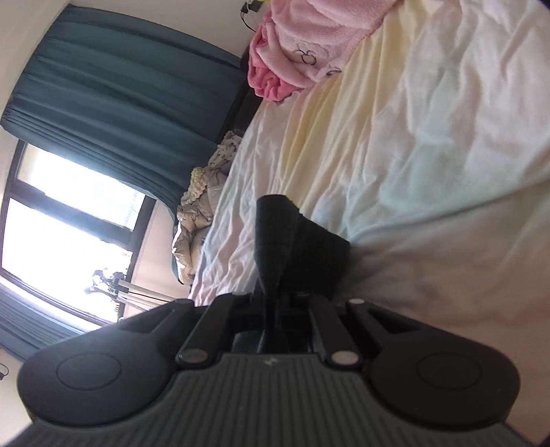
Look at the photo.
the depth at pixel (234, 141)? [meters] 1.39m
Is pixel (188, 20) less than 0.91m from the camera? Return a boolean. false
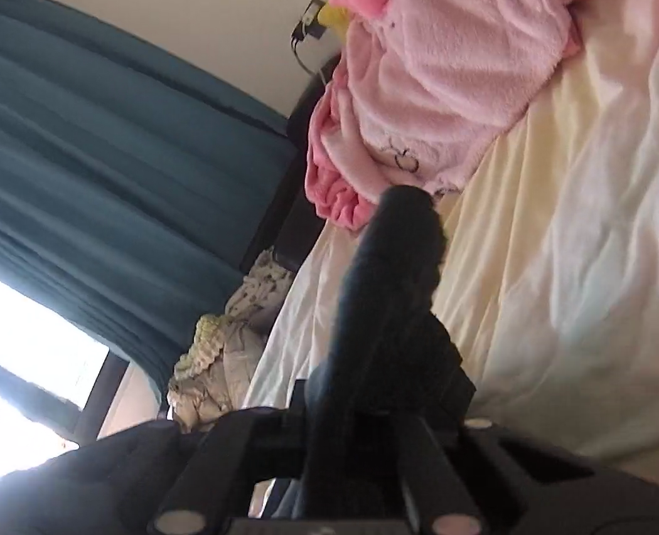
the depth at pixel (107, 127)? [meters] 1.69m
Is pixel (130, 198) less than 0.8m from the camera? Return a boolean. false
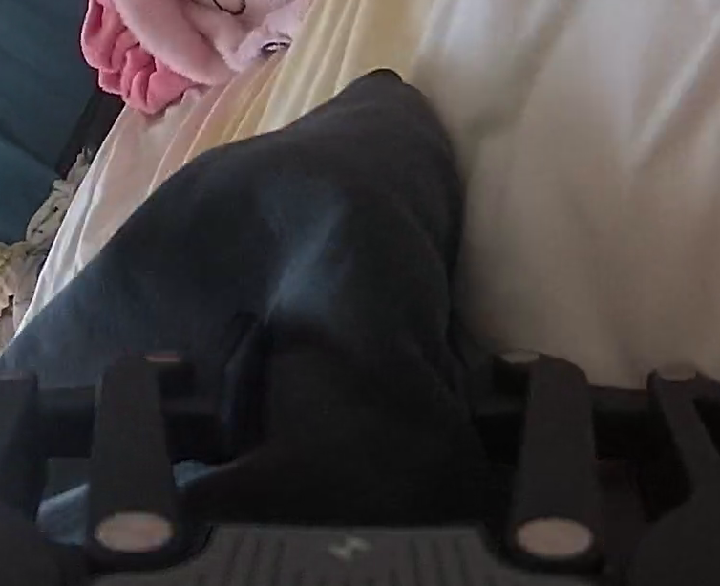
the depth at pixel (635, 20)? [meters] 0.12m
Is pixel (271, 12) less than 0.34m from the camera? Return a boolean. false
